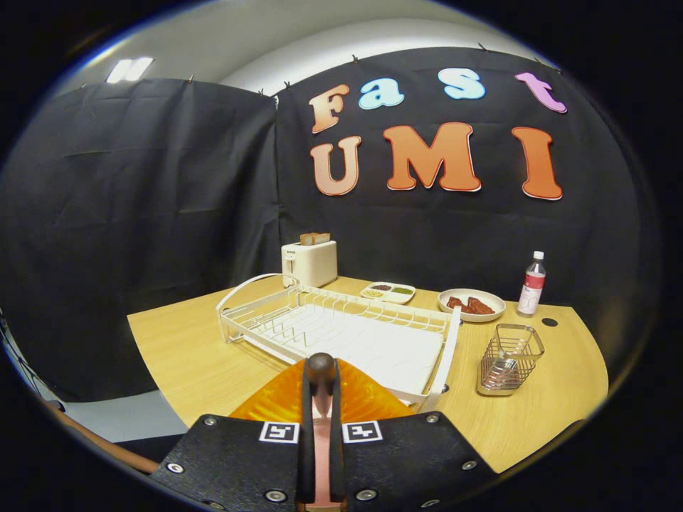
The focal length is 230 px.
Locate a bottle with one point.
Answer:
[531, 284]

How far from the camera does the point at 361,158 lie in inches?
35.17

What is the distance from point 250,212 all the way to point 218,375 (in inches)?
39.29

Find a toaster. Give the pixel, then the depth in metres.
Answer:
[309,262], 0.699 metres

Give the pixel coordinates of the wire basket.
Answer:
(509, 359)

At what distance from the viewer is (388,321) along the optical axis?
1.661ft

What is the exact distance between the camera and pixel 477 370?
297 millimetres

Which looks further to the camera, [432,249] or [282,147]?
[282,147]

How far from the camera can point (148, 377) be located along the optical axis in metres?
0.72

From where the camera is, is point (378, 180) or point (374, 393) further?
point (378, 180)

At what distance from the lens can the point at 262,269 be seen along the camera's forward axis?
1.17m

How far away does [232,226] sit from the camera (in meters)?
1.04

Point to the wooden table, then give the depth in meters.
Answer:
(191,355), 0.324 meters

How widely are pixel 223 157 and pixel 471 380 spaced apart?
1.31m

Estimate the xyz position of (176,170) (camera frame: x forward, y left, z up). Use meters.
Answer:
(0.769, 0.713, 0.449)

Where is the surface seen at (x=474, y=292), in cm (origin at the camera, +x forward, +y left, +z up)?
(63.9, -41.9, -12.5)

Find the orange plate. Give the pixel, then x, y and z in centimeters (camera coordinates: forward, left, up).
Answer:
(277, 406), at (7.9, 2.6, -7.5)

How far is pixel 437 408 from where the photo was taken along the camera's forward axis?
0.742ft

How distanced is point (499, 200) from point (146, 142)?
4.577 feet

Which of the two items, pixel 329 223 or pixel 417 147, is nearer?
pixel 417 147

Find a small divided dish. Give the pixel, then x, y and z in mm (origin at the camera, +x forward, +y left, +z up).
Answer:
(388, 291), at (713, -148, -128)

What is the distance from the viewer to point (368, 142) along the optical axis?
85.9cm

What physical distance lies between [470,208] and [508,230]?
0.15m
